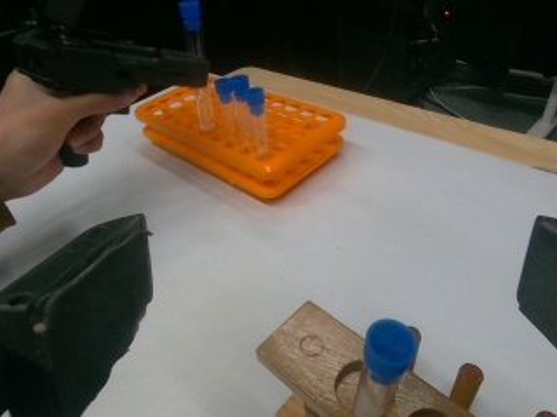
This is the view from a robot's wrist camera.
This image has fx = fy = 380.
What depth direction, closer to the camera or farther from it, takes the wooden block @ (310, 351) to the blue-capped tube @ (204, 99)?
Farther
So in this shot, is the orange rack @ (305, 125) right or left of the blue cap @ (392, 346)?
Left
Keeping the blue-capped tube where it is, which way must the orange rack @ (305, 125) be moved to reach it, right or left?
Left
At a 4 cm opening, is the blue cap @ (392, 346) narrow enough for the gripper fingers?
Yes
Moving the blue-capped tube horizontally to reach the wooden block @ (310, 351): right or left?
Right
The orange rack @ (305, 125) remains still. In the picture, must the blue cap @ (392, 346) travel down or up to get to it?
Up
